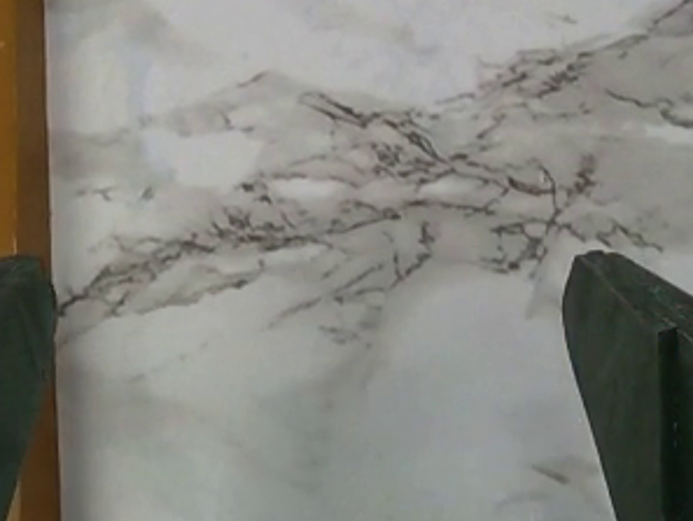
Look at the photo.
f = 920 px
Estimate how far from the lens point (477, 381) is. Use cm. 21.1 cm
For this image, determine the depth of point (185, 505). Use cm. 21.1 cm
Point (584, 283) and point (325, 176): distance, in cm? 10.4 cm
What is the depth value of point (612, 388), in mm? 132 mm
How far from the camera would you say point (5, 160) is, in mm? 230 mm
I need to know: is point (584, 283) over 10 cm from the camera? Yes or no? yes
